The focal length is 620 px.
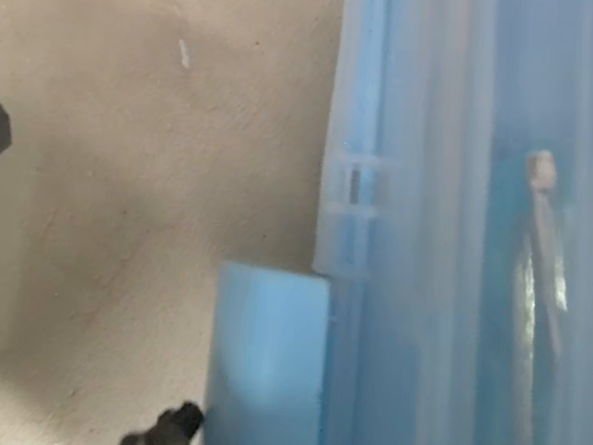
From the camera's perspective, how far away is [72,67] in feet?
0.64

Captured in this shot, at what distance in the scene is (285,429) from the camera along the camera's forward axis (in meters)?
0.10

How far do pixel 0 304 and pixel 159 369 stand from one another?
5.5 cm

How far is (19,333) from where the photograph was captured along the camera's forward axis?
19.0 cm

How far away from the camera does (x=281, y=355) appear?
9.9 centimetres

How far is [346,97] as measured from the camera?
12.4cm

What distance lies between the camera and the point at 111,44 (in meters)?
0.20

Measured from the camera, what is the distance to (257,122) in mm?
198

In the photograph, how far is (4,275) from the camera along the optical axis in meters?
0.19

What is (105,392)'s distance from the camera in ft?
0.63

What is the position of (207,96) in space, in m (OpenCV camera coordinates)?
(-0.029, -0.038, 0.197)

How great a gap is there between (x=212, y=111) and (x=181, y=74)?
16 mm

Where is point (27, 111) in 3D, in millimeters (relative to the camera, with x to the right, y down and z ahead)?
(-91, -34, 193)

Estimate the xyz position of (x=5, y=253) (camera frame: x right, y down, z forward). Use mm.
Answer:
(-95, 10, 191)
